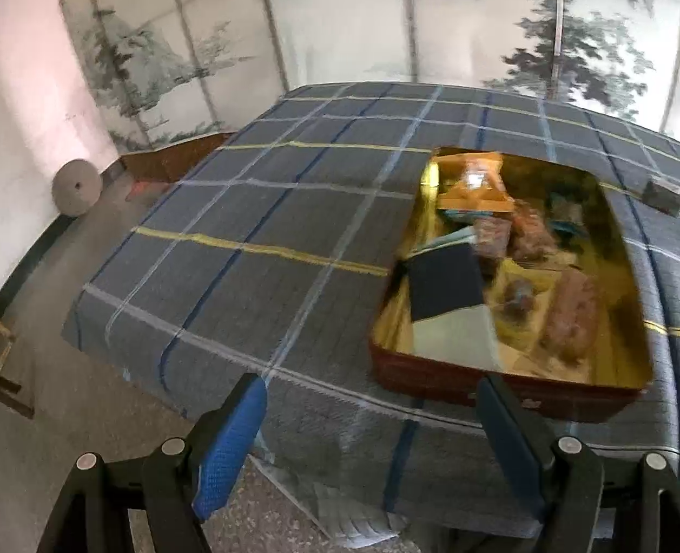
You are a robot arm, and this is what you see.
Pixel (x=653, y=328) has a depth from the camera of eighteen centimetres.
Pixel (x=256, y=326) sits twenty-six centimetres from the camera.
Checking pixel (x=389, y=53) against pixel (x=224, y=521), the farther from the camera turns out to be pixel (x=389, y=53).
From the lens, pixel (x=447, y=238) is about twenty-four centimetres away.
